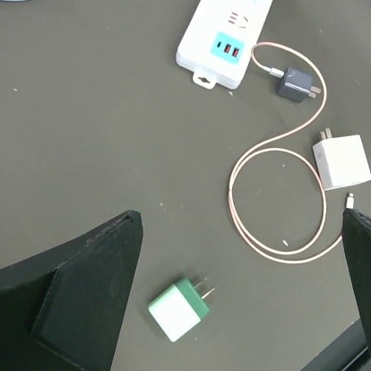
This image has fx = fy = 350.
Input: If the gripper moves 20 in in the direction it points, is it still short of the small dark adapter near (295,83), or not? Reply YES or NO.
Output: NO.
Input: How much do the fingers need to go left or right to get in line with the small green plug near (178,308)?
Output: Around 6 cm to the left.
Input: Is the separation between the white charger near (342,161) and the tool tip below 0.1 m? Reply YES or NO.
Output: NO.
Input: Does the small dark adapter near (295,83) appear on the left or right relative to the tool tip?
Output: The answer is right.
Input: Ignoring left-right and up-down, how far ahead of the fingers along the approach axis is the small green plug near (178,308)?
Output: The small green plug near (178,308): 3 cm.
